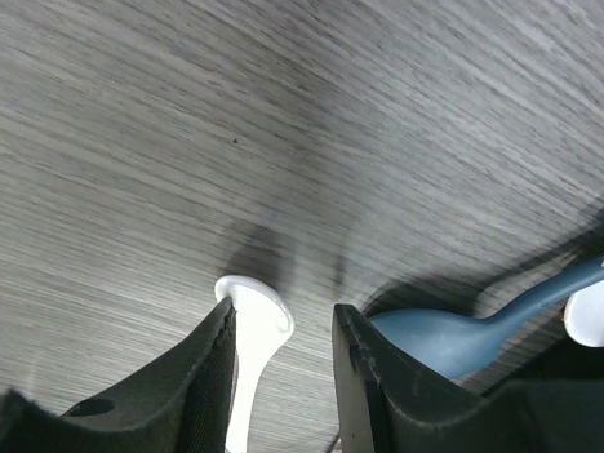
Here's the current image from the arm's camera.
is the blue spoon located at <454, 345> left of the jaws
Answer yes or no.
No
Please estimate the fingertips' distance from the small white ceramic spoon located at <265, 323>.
1.2 centimetres
